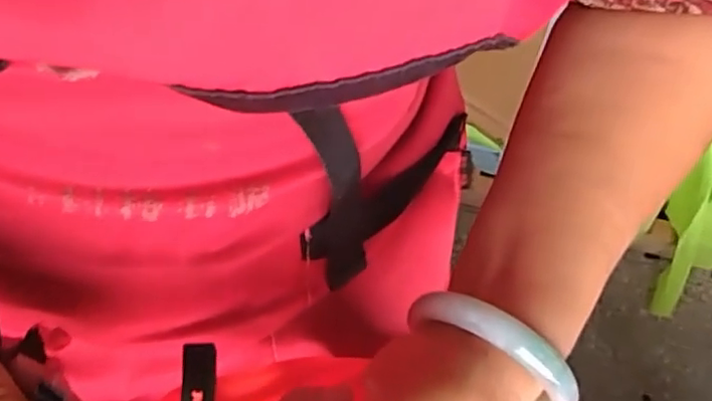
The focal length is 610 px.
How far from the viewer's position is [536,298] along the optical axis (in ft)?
0.80

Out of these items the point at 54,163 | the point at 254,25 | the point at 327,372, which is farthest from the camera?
the point at 327,372

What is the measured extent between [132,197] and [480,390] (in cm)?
14.8

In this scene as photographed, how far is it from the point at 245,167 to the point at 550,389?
142 millimetres

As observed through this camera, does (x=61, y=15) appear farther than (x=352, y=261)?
No

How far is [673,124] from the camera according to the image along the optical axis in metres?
0.28

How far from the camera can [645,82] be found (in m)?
0.28

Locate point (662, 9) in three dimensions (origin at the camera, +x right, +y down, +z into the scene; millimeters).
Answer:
(127, -79, 285)

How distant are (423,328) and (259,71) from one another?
0.428 feet

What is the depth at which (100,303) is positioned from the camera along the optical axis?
0.27 m

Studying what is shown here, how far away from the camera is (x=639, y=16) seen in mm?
287

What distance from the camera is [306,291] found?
311mm

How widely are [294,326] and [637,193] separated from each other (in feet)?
0.55

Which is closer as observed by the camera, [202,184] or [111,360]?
[202,184]

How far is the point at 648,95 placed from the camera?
0.913ft

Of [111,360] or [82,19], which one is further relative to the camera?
[111,360]

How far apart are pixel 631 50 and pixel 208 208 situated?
19.3 centimetres

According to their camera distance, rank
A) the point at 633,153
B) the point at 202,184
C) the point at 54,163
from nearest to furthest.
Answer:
the point at 54,163
the point at 202,184
the point at 633,153

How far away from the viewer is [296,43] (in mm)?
167

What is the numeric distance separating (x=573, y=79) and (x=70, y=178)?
21.9 cm

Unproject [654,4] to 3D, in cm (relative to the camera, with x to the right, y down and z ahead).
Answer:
(12.3, -8.2, 28.5)

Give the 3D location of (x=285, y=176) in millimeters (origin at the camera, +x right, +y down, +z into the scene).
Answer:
(-31, -10, 256)

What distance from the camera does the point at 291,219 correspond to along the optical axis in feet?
0.90
